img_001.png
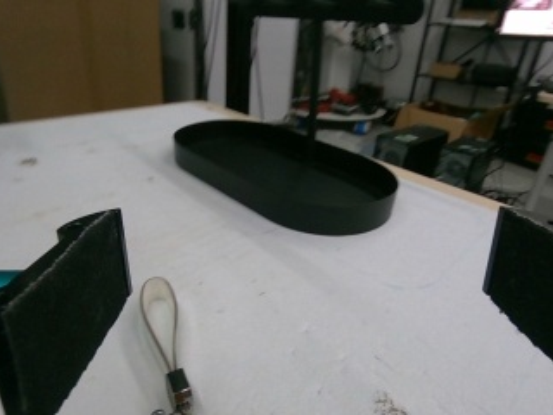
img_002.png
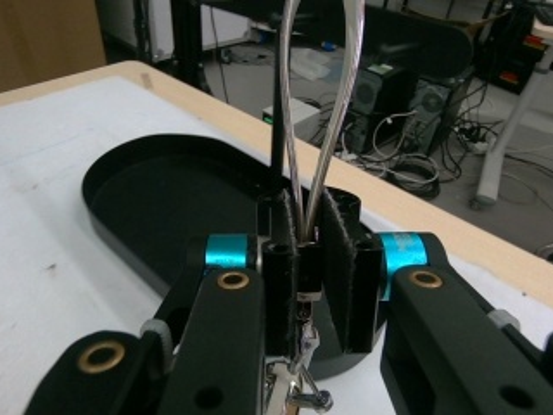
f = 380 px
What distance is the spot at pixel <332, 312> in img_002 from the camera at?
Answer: I'd estimate 0.09 meters.
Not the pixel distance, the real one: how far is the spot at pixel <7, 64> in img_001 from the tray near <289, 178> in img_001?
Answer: Around 1.61 meters, point to point.
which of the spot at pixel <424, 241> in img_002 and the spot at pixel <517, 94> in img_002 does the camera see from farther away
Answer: That's the spot at pixel <517, 94> in img_002.
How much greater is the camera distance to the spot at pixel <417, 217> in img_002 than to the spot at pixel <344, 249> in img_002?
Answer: That's about 0.31 meters.
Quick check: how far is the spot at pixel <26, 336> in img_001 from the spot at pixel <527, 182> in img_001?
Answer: Looks like 2.71 meters.
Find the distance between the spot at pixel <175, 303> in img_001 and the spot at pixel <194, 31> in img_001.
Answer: The distance is about 1.89 meters.
